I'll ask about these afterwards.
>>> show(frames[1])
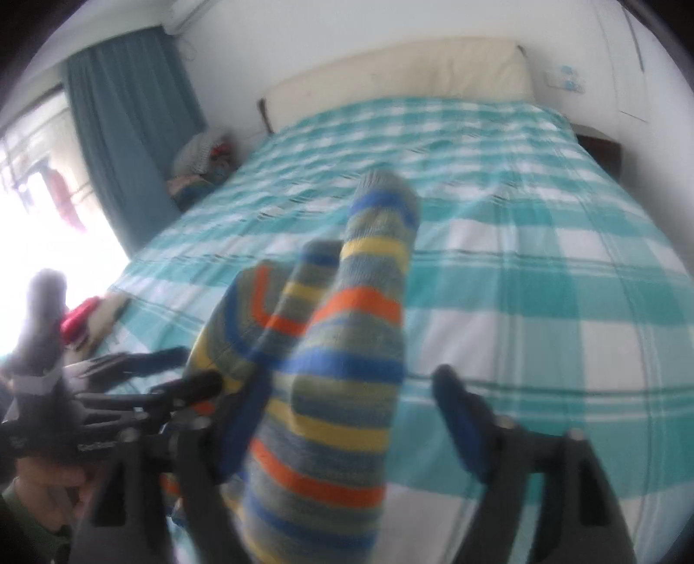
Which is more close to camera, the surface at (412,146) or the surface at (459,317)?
The surface at (459,317)
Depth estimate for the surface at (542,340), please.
Approx. 7.5 inches
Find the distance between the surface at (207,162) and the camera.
Approx. 66.6 inches
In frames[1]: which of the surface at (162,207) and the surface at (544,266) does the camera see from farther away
The surface at (162,207)
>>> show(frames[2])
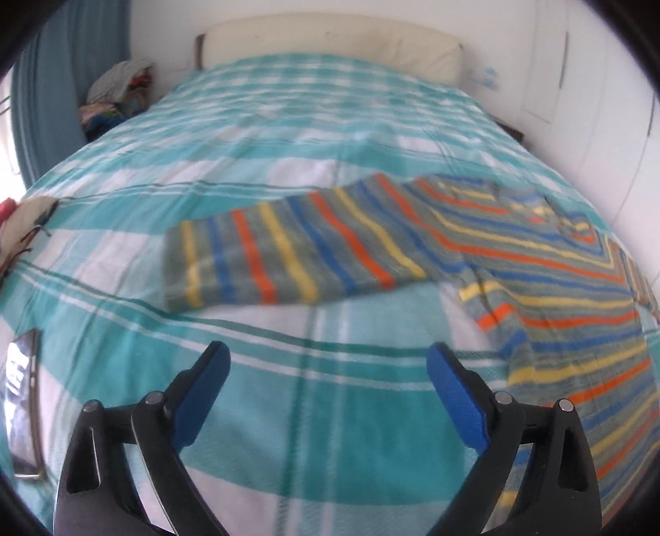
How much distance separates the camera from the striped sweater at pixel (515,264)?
Approx. 8.0 inches
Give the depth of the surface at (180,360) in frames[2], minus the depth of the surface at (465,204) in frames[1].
-9.9 inches
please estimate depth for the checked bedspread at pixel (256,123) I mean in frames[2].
Approx. 18.2 inches
